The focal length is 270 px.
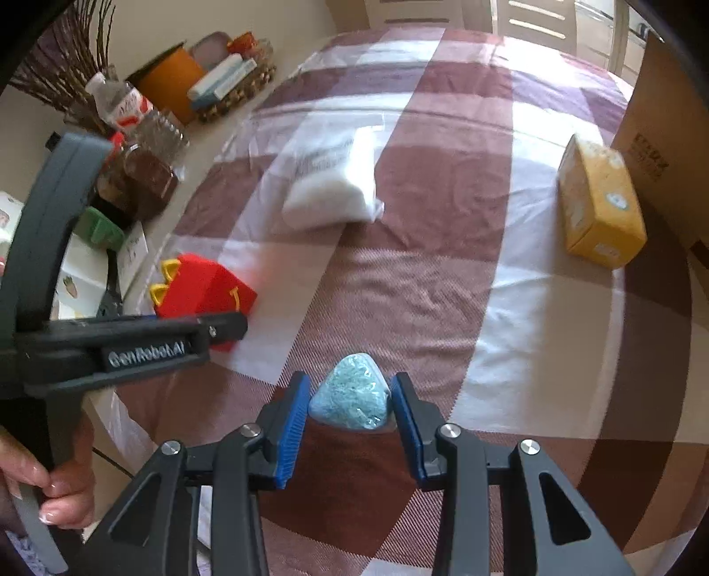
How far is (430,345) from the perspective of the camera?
0.498 feet

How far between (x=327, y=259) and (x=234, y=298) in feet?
0.23

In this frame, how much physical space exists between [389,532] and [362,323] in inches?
5.40

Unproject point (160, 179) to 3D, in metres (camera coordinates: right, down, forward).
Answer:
(-0.247, -0.167, 0.266)

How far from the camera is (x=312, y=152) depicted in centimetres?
18.7

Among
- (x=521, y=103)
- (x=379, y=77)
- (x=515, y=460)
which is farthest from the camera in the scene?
(x=379, y=77)

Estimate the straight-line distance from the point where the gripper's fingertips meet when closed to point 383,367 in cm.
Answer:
3.3

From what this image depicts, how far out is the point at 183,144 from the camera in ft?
1.04

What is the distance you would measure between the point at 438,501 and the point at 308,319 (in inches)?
5.63

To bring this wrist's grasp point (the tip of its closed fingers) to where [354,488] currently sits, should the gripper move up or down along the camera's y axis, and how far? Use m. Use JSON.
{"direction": "down", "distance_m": 0.074}

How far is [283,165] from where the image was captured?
0.759 ft

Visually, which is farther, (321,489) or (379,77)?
(379,77)

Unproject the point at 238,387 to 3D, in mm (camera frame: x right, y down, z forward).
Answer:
(-80, 58, 180)

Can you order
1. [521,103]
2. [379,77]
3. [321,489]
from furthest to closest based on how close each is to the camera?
[379,77], [521,103], [321,489]

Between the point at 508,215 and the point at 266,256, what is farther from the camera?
the point at 266,256

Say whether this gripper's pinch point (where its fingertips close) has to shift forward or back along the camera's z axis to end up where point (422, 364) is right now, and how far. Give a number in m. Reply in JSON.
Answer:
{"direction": "forward", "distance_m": 0.021}

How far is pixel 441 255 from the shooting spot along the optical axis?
165 mm

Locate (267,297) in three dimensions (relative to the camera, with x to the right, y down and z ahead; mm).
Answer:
(-59, -6, 193)

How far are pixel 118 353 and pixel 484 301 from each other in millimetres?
181

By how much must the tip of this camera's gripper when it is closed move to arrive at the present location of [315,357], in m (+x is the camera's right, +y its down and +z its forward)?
(-0.022, -0.004, 0.041)

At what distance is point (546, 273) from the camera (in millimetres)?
141

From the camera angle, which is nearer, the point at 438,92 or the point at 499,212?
the point at 499,212

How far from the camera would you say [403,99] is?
0.721 feet

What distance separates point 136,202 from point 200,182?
0.324ft

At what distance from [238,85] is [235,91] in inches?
0.82

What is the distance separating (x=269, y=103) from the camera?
0.953ft

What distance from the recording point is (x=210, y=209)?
0.811 feet
